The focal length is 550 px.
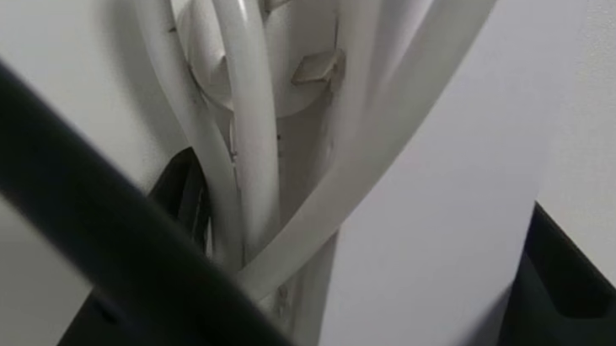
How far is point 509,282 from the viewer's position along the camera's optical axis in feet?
0.305

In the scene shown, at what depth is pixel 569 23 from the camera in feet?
0.267

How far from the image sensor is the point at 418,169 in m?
0.086

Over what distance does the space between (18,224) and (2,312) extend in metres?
0.025

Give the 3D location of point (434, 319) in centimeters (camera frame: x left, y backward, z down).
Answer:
(-2.2, -9.4, 2.5)

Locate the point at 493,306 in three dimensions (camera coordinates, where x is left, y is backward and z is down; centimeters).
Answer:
(-3.1, -9.4, 2.3)

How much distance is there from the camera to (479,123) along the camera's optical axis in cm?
8.5

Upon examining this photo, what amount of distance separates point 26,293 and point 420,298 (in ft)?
0.325

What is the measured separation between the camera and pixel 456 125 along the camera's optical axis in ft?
0.277

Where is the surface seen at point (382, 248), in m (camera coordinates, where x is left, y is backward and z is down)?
(-0.012, -0.090, 0.012)

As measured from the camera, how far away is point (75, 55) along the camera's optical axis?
118 mm

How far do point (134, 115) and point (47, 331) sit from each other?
0.062 meters

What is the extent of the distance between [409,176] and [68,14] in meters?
0.082

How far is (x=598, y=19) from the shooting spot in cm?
13.0

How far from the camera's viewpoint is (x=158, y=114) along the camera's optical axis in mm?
124

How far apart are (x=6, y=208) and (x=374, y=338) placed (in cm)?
9.2

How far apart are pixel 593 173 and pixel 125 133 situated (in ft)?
0.387

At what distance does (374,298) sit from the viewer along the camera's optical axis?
9.2 cm
